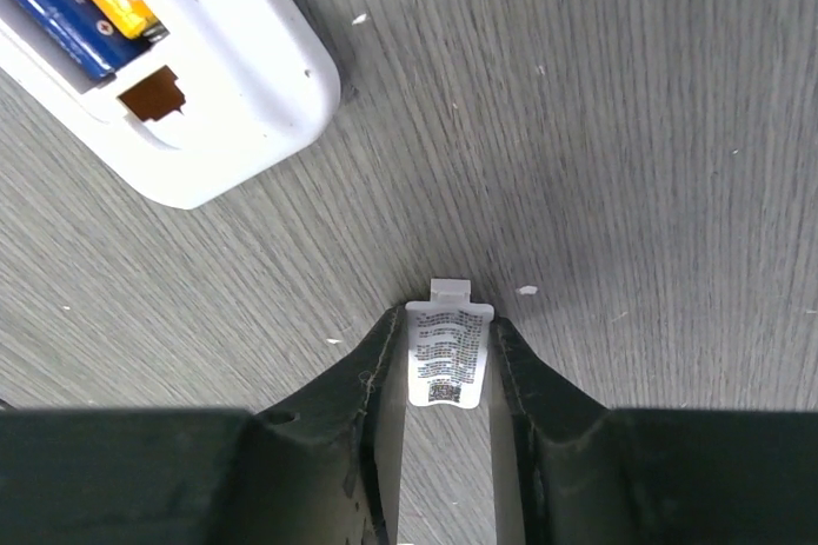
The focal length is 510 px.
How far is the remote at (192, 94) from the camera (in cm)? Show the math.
Real span ~ 5.4 cm
Edges: (30, 94), (340, 94)
Apparent span = 340 - 30 = 310 px
Depth = focal length * real span / apparent span = 510 * 5.4 / 310 = 8.9 cm
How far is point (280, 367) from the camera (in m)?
0.17
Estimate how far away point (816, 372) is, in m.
0.17
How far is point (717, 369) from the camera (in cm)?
16.7
